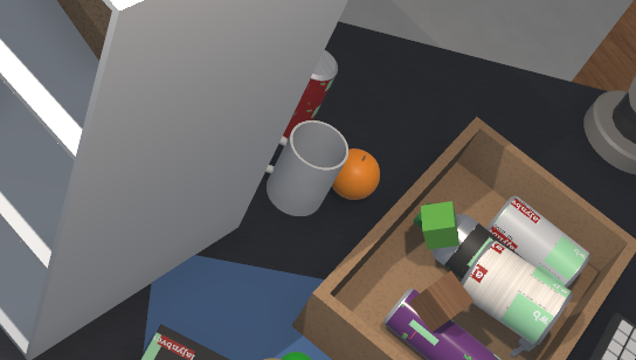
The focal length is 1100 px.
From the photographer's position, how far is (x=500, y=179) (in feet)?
4.727

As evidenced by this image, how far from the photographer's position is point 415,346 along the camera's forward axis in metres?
1.245

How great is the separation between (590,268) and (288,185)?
0.427 metres

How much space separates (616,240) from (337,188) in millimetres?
359

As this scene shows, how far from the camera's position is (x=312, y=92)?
4.305ft

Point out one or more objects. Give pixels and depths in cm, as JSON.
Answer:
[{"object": "cube", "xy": [441, 302], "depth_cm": 120.4}, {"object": "mug", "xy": [303, 179], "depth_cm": 127.7}]

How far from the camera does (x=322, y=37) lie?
1031 mm

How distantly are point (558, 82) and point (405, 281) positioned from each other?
48.1cm

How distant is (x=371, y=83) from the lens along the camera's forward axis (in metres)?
1.508

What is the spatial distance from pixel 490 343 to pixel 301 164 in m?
0.312

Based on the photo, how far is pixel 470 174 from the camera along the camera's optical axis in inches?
57.55

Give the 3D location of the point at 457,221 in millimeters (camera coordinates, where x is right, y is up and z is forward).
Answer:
(167, -50, 1320)

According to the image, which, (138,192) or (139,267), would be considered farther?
(139,267)

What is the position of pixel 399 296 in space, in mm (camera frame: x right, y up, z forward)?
(96, -138, 1307)

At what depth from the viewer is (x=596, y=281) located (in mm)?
1378

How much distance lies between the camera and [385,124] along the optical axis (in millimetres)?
1471
